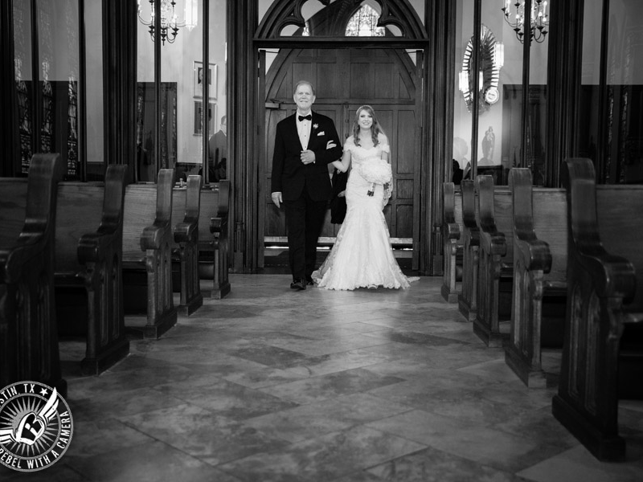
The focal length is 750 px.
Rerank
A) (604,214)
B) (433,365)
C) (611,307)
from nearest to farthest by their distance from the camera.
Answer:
(611,307) < (604,214) < (433,365)

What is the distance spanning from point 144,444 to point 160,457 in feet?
0.51

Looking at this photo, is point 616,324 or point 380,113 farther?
point 380,113

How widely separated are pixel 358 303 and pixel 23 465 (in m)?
3.79

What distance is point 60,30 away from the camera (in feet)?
24.8

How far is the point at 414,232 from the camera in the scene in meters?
8.51

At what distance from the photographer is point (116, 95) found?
724 centimetres

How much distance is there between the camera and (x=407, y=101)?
1032 centimetres

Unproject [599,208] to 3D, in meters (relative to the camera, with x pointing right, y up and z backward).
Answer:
(1.14, 0.13, -3.06)

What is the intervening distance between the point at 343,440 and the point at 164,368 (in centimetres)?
139

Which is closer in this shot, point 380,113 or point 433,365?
point 433,365

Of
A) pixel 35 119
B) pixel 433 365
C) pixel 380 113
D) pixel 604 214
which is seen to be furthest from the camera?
pixel 380 113

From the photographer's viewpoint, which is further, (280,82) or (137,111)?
(280,82)

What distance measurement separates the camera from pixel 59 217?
159 inches

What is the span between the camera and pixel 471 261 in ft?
17.3

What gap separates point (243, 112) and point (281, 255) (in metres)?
2.05

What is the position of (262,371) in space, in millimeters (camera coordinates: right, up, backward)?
(-287, -635, -3672)

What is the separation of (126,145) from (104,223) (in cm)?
374

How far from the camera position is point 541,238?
423 cm

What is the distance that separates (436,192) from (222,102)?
2532mm

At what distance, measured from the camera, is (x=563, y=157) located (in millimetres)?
6662

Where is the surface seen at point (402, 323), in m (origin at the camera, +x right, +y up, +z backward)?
(0.54, -0.55, -5.07)

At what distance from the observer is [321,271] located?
7348mm
